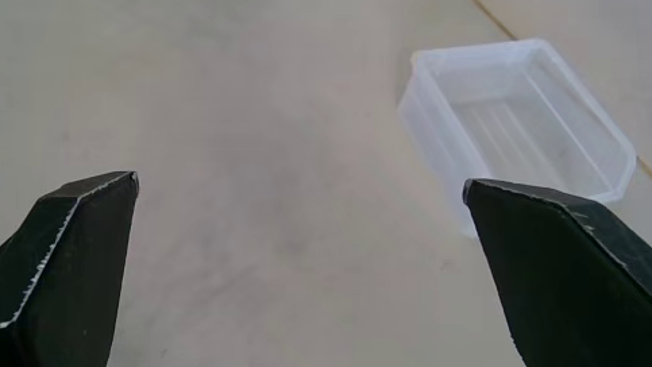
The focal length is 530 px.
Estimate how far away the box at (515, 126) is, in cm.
30.8
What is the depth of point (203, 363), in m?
0.229
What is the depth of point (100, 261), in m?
0.082
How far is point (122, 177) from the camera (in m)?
0.096
